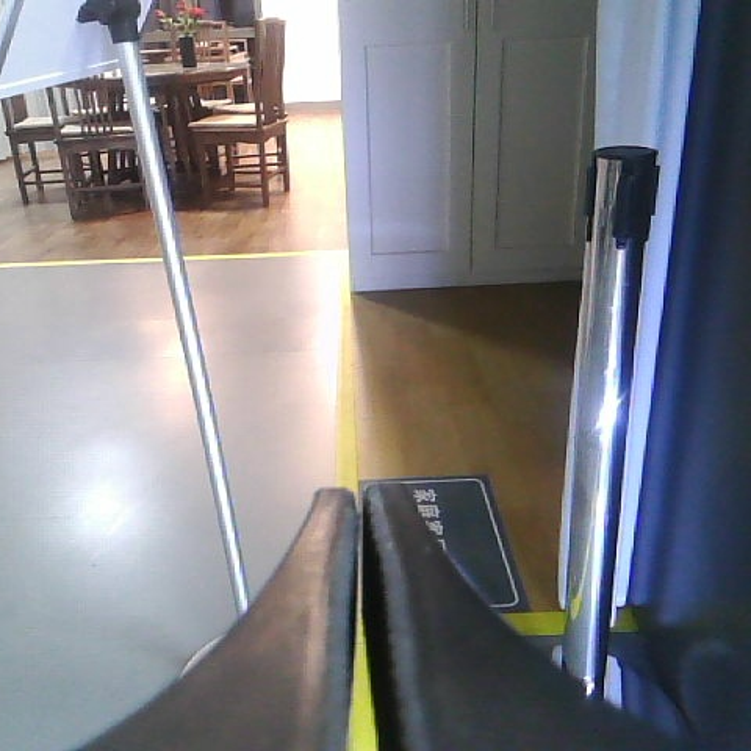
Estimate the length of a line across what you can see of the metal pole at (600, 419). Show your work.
True size ≈ 7.0 cm
Endpoints: (571, 417), (626, 421)
Size in the image = √((626 - 571)² + (421 - 417)²) = 55 px
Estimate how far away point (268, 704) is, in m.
0.06
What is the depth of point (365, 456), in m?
1.92
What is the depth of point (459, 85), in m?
2.70
